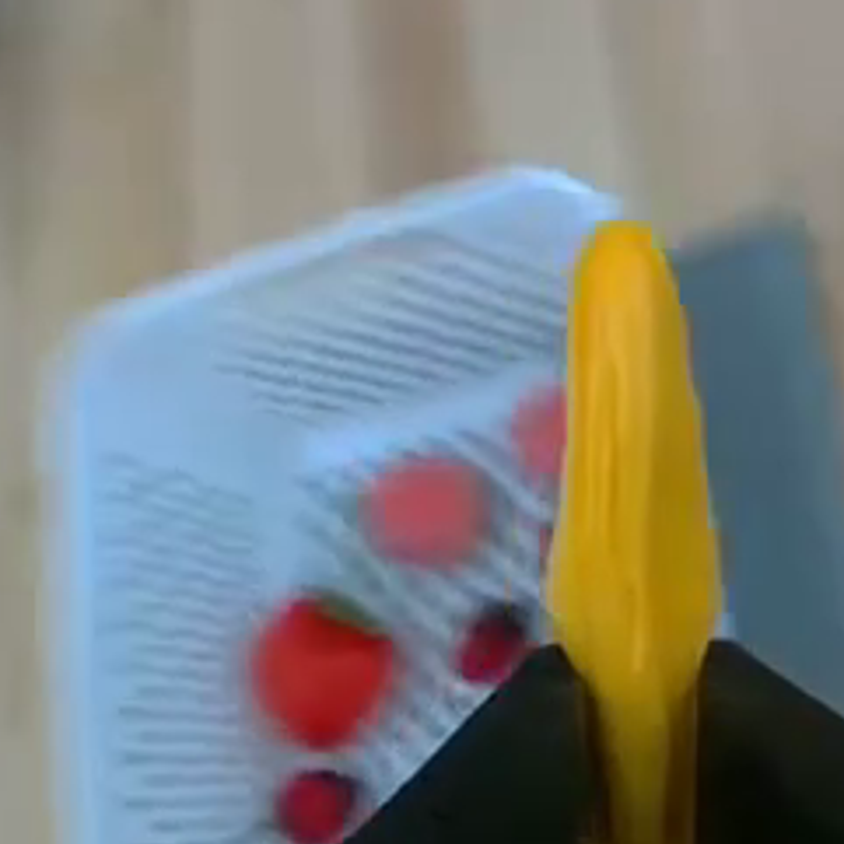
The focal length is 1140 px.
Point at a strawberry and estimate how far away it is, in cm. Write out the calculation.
Position in the image: (320, 646)
Endpoints: (271, 719), (370, 620)
Apparent size = √((370 - 271)² + (719 - 620)²) = 140 px
Real size ≈ 3.8 cm
Distance = focal length · real size / apparent size = 1140 · 3.8 / 140 = 30.9 cm
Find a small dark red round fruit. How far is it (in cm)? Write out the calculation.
Position in the image: (320, 796)
Endpoints: (287, 836), (349, 775)
Apparent size = √((349 - 287)² + (836 - 775)²) = 87 px
Real size ≈ 2.3 cm
Distance = focal length · real size / apparent size = 1140 · 2.3 / 87 = 30.1 cm
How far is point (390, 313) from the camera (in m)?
0.30
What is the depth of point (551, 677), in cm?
9.7
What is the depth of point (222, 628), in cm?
31.5
